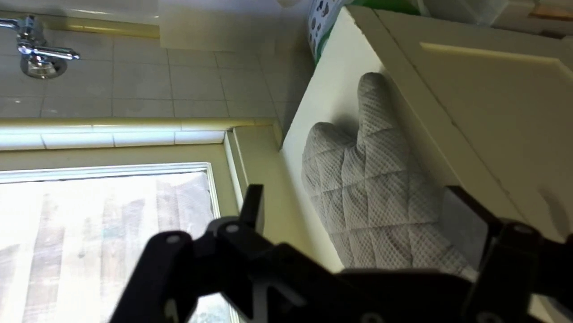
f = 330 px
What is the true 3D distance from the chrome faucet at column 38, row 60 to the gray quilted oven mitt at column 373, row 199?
25 inches

